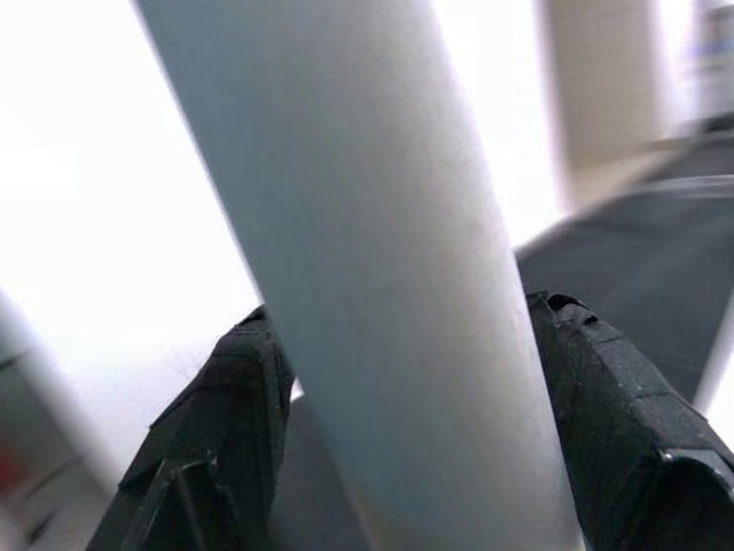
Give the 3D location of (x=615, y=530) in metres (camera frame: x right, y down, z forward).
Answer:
(0.035, 0.036, 0.065)

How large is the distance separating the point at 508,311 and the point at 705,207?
42.56 inches

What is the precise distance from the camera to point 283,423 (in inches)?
3.18

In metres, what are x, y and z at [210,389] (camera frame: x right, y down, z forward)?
(-0.023, 0.018, 0.070)

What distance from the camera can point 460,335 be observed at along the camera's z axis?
5.8cm

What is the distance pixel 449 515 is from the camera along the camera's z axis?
6.6 centimetres

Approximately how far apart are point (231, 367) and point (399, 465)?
30mm

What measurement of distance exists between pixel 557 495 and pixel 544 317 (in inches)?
1.13

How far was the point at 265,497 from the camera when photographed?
0.251 ft

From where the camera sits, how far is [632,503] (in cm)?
6.1

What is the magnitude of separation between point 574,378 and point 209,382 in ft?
0.187

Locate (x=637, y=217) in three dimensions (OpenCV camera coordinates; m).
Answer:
(0.539, -0.108, 0.916)

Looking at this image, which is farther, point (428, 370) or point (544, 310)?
point (544, 310)

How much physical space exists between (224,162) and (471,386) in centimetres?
4.2

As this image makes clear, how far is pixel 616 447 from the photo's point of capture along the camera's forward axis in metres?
0.063

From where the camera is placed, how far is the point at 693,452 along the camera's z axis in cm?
5.6

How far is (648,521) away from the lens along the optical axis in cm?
6.0

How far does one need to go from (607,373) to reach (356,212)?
4.4cm

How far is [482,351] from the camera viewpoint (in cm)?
6.0
